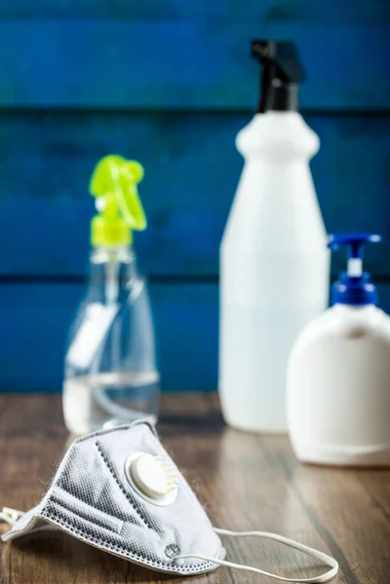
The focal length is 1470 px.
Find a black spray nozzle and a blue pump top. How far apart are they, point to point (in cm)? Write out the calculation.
Black spray nozzle: at (278, 74), depth ≈ 106.3 cm
Blue pump top: at (354, 274), depth ≈ 99.4 cm
Offset in the image plane ≈ 15.3 cm
Depth offset = 106.3 - 99.4 = 6.9 cm
Distance = sqrt(offset in the image plane^2 + depth offset^2) = sqrt(15.3^2 + 6.9^2) = 16.8 cm
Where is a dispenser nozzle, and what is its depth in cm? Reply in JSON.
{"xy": [116, 200], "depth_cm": 105.5}
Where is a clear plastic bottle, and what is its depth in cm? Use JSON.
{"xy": [110, 340], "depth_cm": 108.5}
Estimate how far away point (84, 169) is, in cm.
126.8
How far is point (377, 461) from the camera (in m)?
0.993
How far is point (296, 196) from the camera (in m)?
1.074
